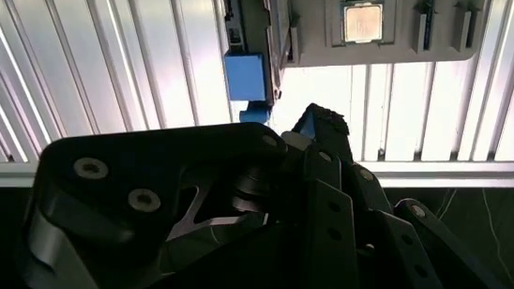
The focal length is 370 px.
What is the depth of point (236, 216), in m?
0.106
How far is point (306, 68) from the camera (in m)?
0.368
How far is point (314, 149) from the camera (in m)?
0.121
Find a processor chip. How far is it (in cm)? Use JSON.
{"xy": [363, 18], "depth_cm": 31.9}
